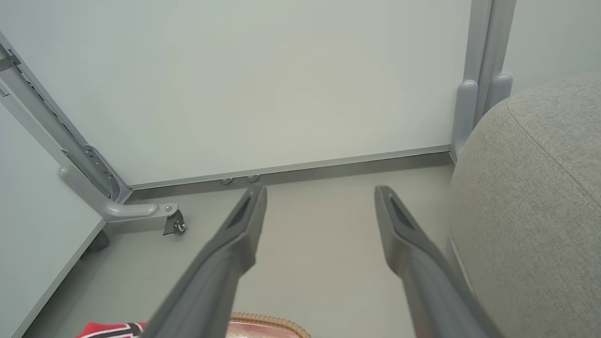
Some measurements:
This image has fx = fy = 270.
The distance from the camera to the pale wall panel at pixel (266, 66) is 565 millimetres.
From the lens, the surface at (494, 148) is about 288 millimetres away.
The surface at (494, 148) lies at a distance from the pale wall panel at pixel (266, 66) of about 438 millimetres.
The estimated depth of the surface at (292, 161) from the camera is 713 millimetres.
